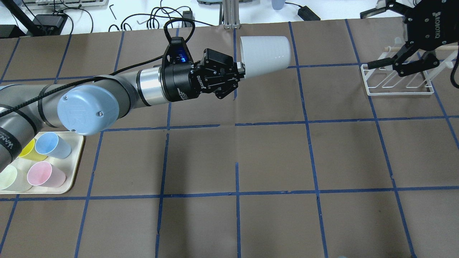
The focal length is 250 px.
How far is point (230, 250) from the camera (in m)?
0.72
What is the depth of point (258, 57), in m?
0.43
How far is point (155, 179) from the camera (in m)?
0.82
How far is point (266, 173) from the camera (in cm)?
80.5
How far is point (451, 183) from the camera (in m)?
0.77
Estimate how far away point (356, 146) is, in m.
0.83
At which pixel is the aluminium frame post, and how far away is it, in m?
(231, 14), 0.997 m
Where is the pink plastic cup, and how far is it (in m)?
(41, 173), 0.805 m
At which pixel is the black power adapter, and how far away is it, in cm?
(306, 13), 115.5 cm
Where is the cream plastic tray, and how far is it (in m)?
(69, 165), 0.852 m
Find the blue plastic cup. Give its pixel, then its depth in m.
(50, 144), 0.850 m
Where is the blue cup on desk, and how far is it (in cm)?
(277, 4), 117.9 cm
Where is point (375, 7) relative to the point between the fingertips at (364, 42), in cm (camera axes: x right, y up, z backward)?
-0.4, 4.2, 4.0
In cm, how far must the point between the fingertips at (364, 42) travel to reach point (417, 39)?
7.6
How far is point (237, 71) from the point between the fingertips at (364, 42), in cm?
23.2
